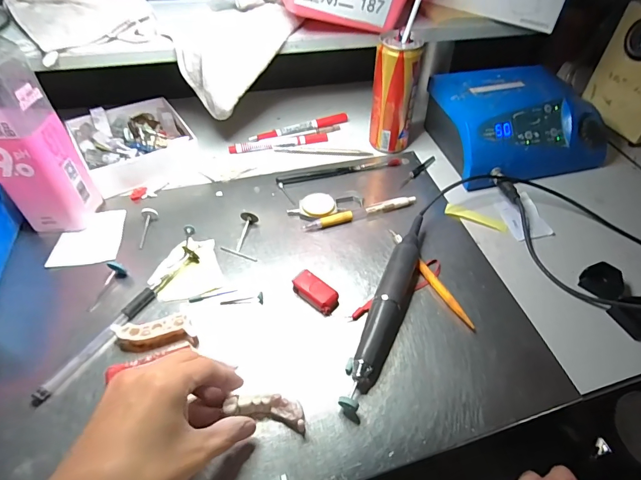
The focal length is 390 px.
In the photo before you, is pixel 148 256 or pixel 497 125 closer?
pixel 148 256

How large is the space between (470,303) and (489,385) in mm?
82

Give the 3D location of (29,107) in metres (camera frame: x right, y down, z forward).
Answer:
(-0.255, -0.118, 0.371)

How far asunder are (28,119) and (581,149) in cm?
63.2

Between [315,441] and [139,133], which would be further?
[139,133]

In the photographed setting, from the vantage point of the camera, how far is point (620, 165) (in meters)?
0.561

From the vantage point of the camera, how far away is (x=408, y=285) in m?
0.375

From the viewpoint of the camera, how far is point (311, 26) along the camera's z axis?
48.4cm

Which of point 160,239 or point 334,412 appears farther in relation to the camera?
point 160,239

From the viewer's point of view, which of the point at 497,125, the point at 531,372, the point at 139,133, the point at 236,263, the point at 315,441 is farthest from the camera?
the point at 139,133

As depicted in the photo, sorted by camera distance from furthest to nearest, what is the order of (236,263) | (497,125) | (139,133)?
1. (139,133)
2. (497,125)
3. (236,263)

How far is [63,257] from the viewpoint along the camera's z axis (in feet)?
1.375

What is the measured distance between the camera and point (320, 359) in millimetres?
346

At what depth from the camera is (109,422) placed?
223 millimetres

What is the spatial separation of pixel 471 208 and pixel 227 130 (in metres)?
0.366

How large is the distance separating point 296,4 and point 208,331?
35.8 cm

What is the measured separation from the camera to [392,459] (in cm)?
28.9

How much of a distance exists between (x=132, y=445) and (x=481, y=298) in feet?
1.032

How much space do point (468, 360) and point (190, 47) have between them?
440 mm

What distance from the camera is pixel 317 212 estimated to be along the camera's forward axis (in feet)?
1.469

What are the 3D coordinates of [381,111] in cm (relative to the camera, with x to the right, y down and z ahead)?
(8.2, -17.1, 50.9)

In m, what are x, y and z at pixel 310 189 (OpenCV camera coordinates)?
(-0.011, -0.063, 0.491)

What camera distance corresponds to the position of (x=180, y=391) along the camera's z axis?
24.2 cm
